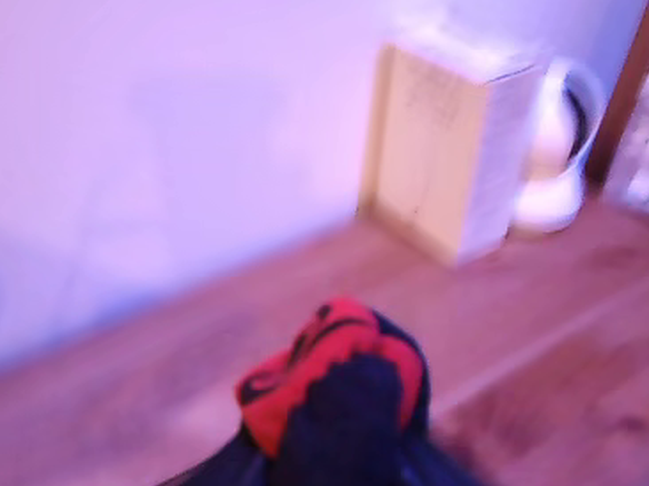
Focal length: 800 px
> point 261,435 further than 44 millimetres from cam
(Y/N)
Y.
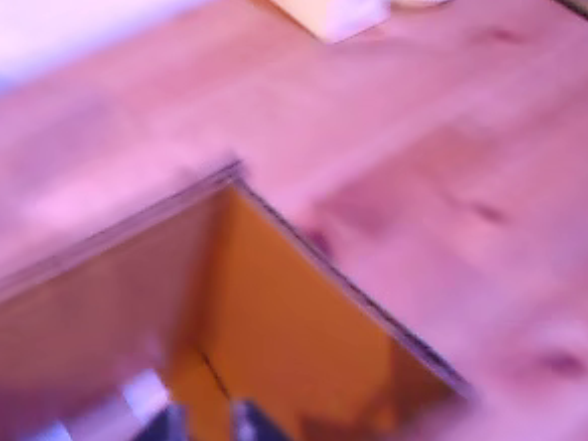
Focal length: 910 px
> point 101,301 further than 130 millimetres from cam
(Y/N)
Y.
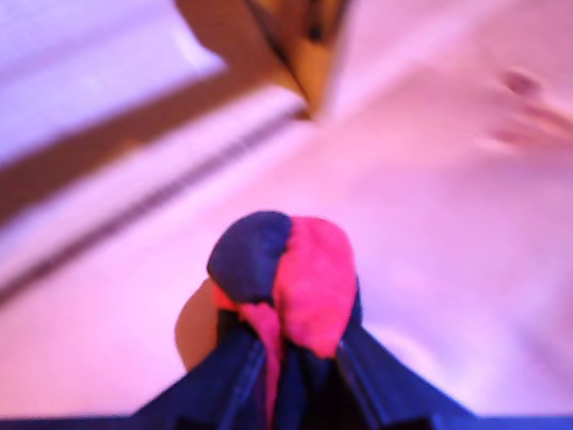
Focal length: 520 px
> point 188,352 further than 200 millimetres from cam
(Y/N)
N.
